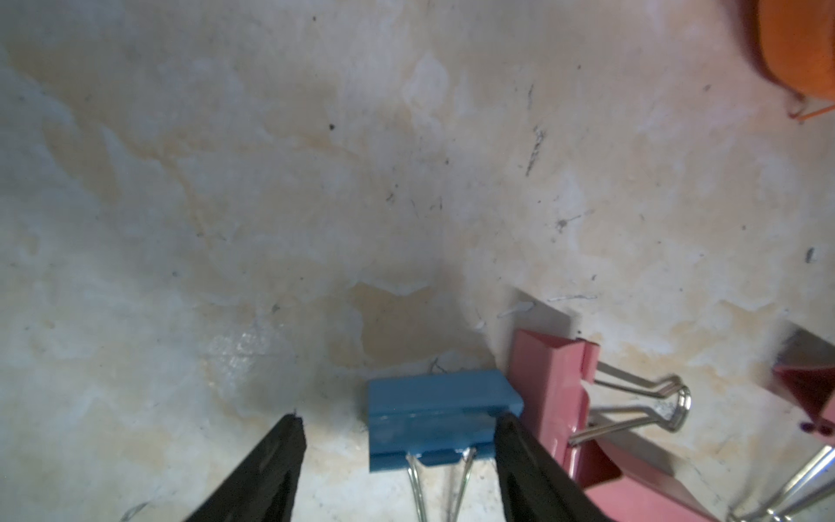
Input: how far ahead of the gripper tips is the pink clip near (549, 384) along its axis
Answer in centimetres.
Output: 0.8
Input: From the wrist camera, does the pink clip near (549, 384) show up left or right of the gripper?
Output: right
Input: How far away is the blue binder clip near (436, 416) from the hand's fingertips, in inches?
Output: 0.4
